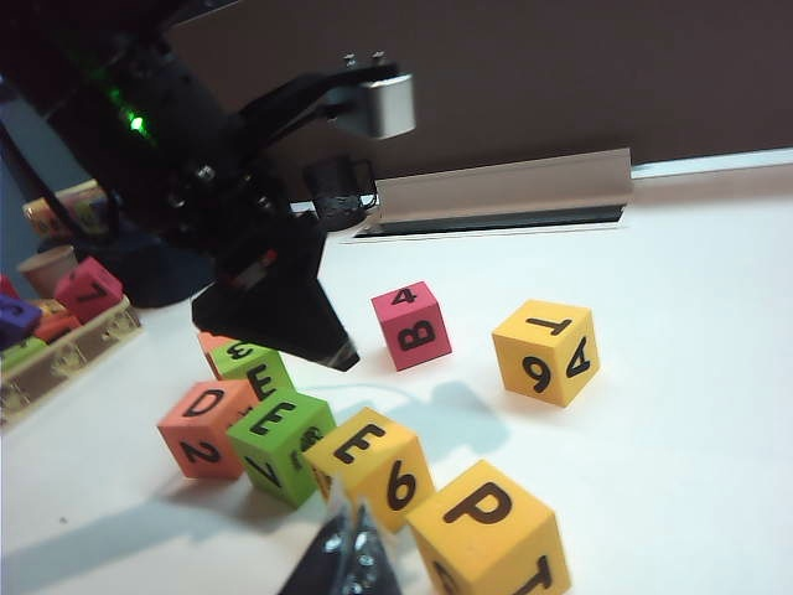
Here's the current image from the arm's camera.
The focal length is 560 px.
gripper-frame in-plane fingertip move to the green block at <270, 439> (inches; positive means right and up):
[-3.1, -7.2]
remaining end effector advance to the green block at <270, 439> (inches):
7.6
